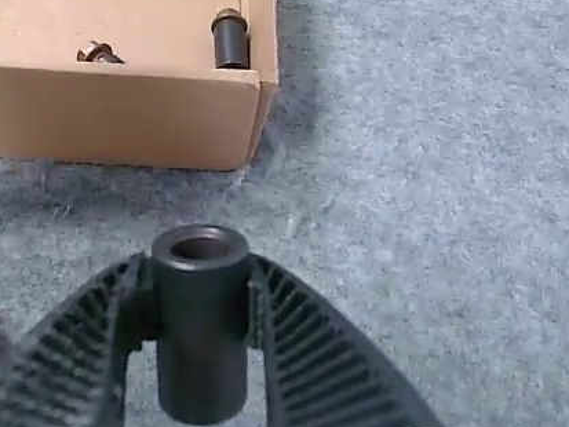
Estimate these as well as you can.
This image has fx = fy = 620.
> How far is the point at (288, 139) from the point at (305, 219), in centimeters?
Approximately 4.5 centimeters.
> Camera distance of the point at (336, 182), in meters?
Approximately 0.300 meters.
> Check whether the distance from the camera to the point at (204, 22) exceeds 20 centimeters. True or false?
True.
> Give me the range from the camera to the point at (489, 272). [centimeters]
Approximately 28.8 centimeters.
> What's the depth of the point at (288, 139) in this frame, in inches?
Approximately 12.2 inches.
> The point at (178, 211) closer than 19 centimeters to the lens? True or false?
False.
